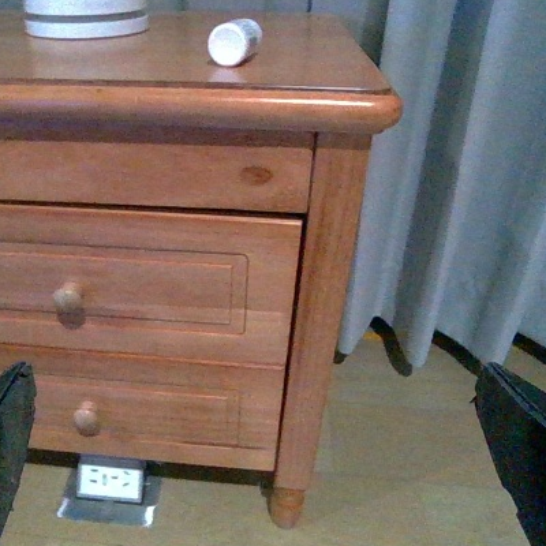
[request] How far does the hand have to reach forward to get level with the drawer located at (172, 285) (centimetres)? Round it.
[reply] 30 cm
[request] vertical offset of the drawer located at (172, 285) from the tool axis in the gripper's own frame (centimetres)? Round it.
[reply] Down 17 cm
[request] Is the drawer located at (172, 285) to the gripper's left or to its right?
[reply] Left
